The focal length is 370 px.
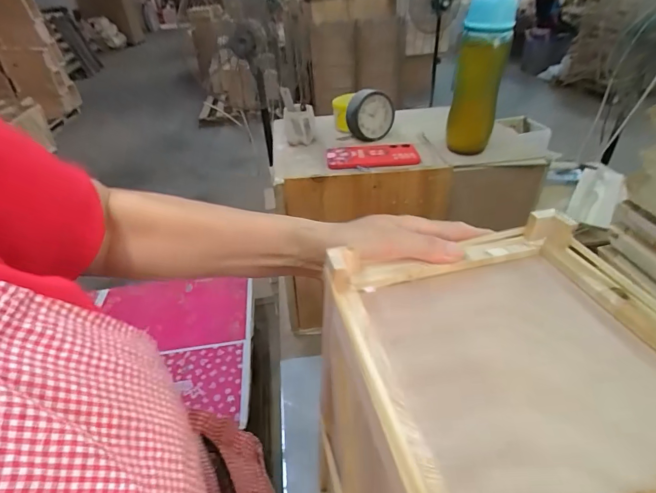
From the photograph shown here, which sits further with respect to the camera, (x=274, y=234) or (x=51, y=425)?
(x=274, y=234)

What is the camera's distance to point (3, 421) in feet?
0.451

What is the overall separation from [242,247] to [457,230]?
0.630 ft

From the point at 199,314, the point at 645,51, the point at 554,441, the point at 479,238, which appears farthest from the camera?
the point at 645,51

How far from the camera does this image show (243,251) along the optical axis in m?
0.340

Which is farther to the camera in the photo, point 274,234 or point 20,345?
point 274,234

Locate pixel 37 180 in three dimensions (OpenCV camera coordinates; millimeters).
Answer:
(-184, -42, 236)

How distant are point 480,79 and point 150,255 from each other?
1.851 ft

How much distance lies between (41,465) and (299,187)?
1.730 feet

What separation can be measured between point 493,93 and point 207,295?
1060 mm

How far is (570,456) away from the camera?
0.197 m

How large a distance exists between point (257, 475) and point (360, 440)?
0.520 ft

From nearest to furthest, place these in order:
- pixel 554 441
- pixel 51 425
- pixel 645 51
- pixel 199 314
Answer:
pixel 51 425 → pixel 554 441 → pixel 199 314 → pixel 645 51

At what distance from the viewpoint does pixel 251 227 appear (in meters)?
0.335

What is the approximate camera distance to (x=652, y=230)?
0.453 meters

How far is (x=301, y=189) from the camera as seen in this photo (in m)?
0.635

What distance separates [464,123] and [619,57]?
136.7 centimetres

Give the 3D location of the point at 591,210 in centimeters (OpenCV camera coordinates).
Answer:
(51.2, -7.0, 72.6)

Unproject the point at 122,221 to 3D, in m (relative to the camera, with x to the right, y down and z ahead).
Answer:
(-0.181, -0.022, 0.328)

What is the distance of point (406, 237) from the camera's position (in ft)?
1.039

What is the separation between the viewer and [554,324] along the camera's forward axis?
0.264 meters

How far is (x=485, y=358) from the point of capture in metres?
0.247
